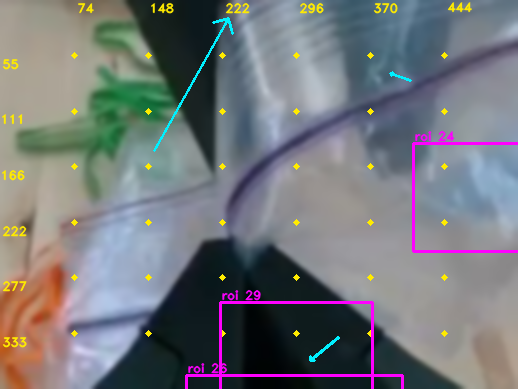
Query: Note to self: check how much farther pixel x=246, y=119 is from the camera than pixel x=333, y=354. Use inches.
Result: 1.4 in.
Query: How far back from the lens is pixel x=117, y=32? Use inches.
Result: 18.3 in.
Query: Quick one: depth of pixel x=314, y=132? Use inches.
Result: 4.3 in.
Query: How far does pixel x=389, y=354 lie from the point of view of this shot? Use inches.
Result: 2.9 in.
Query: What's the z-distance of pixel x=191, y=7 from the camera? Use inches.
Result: 4.5 in.
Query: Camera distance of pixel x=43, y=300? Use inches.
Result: 13.3 in.
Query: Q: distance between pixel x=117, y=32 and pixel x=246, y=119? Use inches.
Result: 15.0 in.
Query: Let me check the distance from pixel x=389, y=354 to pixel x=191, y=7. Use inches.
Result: 2.5 in.
